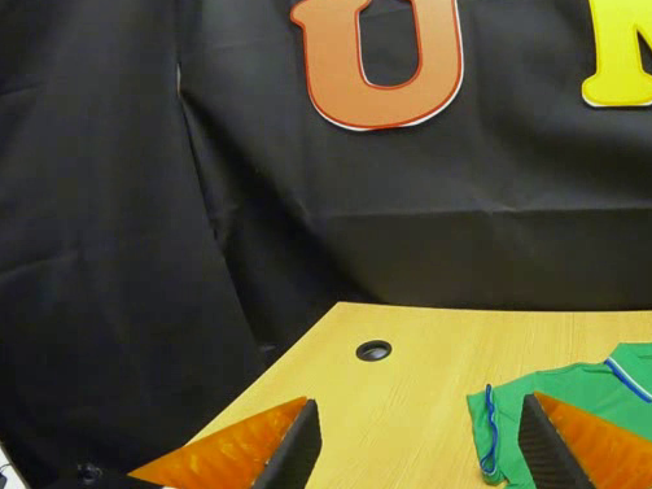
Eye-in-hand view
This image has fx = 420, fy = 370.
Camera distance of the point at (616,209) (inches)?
About 18.4 in
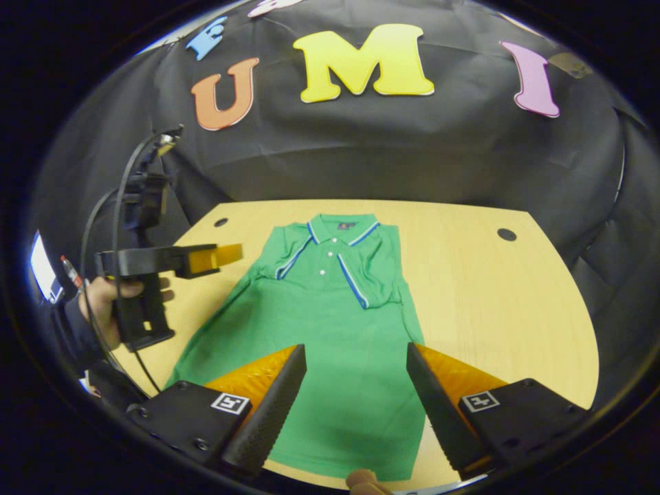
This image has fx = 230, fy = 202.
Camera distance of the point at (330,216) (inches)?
About 23.1 in
